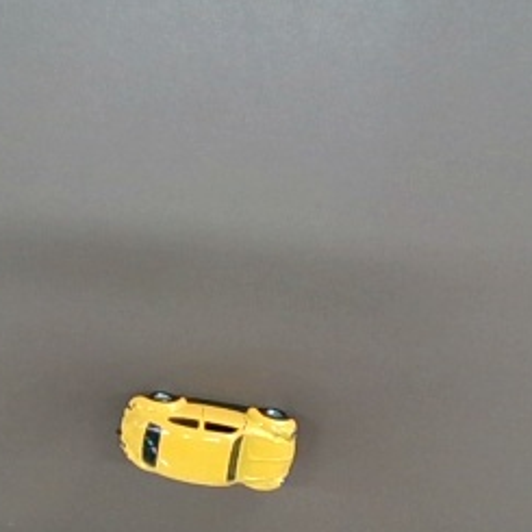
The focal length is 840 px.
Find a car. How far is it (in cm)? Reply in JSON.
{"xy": [207, 444], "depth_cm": 48.7}
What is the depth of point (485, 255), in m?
0.50
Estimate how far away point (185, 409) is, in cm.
50.2
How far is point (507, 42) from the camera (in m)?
0.47
